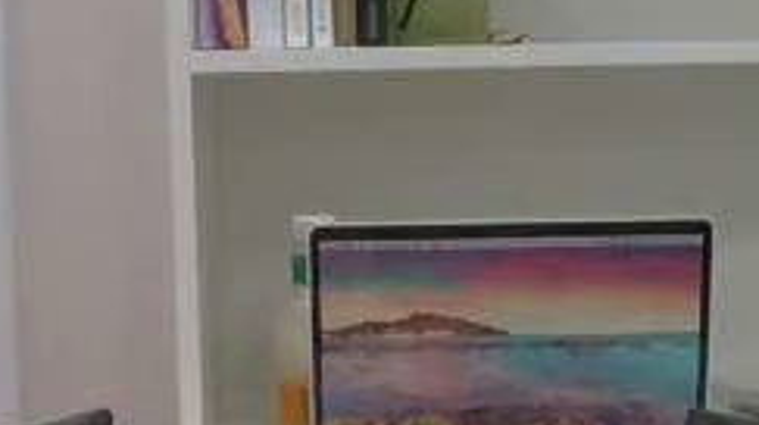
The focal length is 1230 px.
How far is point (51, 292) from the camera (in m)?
1.25
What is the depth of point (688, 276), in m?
0.91
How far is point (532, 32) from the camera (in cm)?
123.2
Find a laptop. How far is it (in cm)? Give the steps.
Position in the image: (510, 370)
Edge pixels: (315, 384), (705, 378)
Apparent span = sqrt((705 - 315)^2 + (384 - 378)^2) = 390 px
True span ≈ 29.5 cm
Distance from the camera = focal length * true span / apparent span = 1230 * 29.5 / 390 = 93.0 cm
